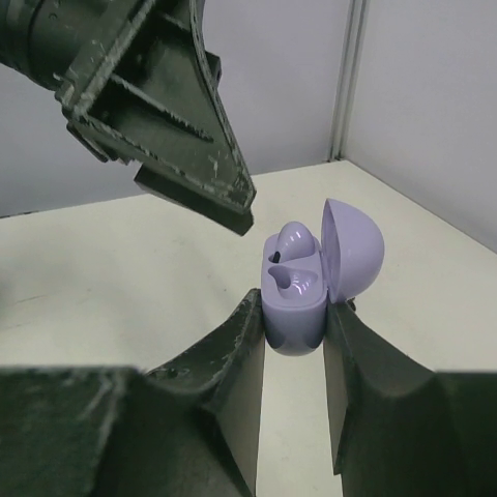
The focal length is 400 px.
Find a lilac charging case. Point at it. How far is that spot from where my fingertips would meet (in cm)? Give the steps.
Where the fingertips would meet: at (295, 299), depth ≈ 14.9 cm
Lilac charging case: at (343, 266), depth ≈ 11.7 cm
Ahead = object depth − fingertip depth = 11.7 − 14.9 = -3.2 cm
Right of the fingertips ≈ 1.4 cm
Down from the fingertips ≈ -1.3 cm
Straight-line distance = √(ahead² + right² + down²) = √((-3.2)² + 1.4² + (-1.3)²) = 3.7 cm
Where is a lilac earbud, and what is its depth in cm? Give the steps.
Location: (294, 243)
Edges: (275, 244), (313, 236)
Span in pixels = √((313 − 275)² + (244 − 236)²) = 39 px
True span ≈ 1.3 cm
Distance from the camera = focal length × true span / span in pixels = 400 × 1.3 / 39 = 13.3 cm
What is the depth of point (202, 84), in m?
0.188
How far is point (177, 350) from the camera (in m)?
0.430
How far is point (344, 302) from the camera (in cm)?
12.7
